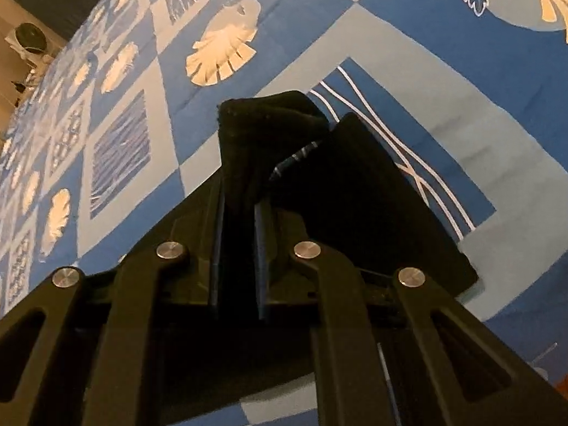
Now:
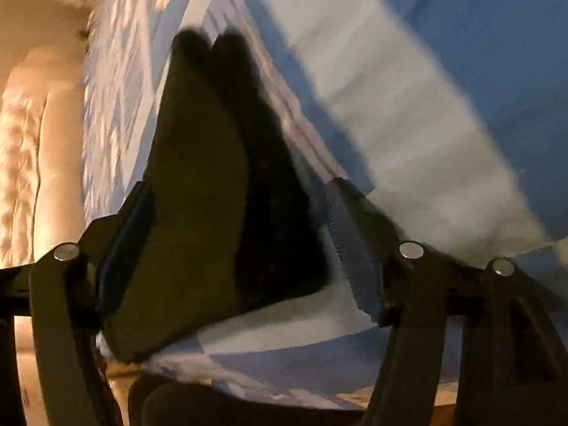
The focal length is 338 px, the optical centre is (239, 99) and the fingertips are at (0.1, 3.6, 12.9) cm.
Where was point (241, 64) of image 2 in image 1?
[365, 142]
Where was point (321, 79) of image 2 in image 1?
[456, 152]
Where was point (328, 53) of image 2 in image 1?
[460, 137]
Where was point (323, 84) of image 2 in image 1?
[457, 155]
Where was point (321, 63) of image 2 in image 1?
[455, 142]
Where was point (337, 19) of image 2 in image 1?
[467, 118]
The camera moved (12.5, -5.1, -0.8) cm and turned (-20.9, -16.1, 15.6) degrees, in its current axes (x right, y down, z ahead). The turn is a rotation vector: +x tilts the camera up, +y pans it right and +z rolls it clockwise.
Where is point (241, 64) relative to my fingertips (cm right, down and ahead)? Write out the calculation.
Match in image 1: (365, 142)
Lens distortion: small
Without the rotation = (365, 142) rotated by (20.9, 16.1, -15.6) degrees = (488, -45)
Shift in x = 488 - 241 = 247 px
Pixels from centre = 488 - 239 = 249 px
Depth = (focal length * move right - pixels from centre * move ahead) / shift = (338 * 12.5 - 249 * (-0.8)) / 247 = (4225 - (-199.2)) / 247 = 4424.2 / 247 = 17.9 cm
Right of the camera = (x - centre x) * depth / focal length = (241 - 239) * 17.9 / 338 = 0.1 cm
Down from the camera = (y - centre y) * depth / focal length = (64 - 99) * 17.9 / 338 = -1.9 cm
From the fingertips = (right, down, depth) - fingertips = (0.1, -1.9, 17.9) - (0.1, 3.6, 12.9) = (0.0, -5.5, 5.0) cm
Is that point where the fingertips would close? no
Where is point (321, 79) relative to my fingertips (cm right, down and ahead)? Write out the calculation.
Match in image 1: (456, 152)
Lens distortion: too large to triangulate
Estimated depth: about 12.0 cm
Right of the camera = (x - centre x) * depth / focal length = (321 - 239) * 12.0 / 338 = 2.9 cm
Down from the camera = (y - centre y) * depth / focal length = (79 - 99) * 12.0 / 338 = -0.7 cm
From the fingertips = (right, down, depth) - fingertips = (2.9, -0.7, 12.0) - (0.1, 3.6, 12.9) = (2.8, -4.3, -0.9) cm
Is that point where the fingertips would close? no
